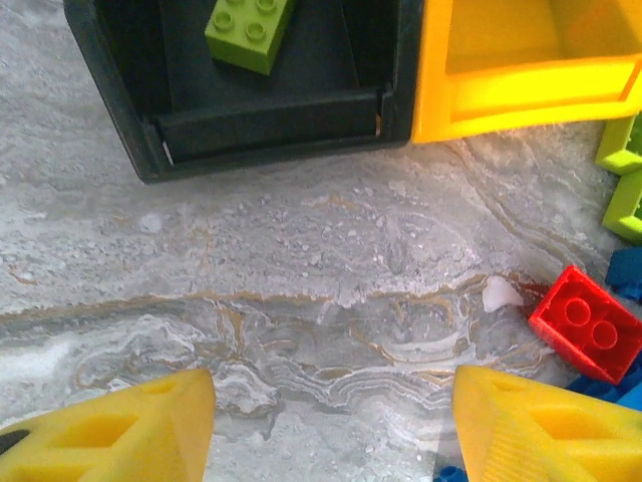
Operator: What depth would a depth sensor at the camera report for the glossy lime brick at (246, 29)?
Robot: 18.5 cm.
Operator: Where is the yellow-orange bin at (468, 77) relative to my fingertips, in my own frame?
Robot: Right by 5.8 cm, up by 6.3 cm and forward by 11.2 cm.
Operator: Is the black bin at (191, 114) less than 25 cm from where the fingers end?
Robot: Yes.
Operator: What is the separation between the fingertips and the red two-stud block?
Robot: 14.7 cm.
Operator: Sideways distance, fingertips to the glossy lime brick at (246, 29)?
Robot: Left by 4.1 cm.
Operator: vertical gripper-frame offset to the glossy lime brick at (246, 29)?
Robot: Up by 8.2 cm.
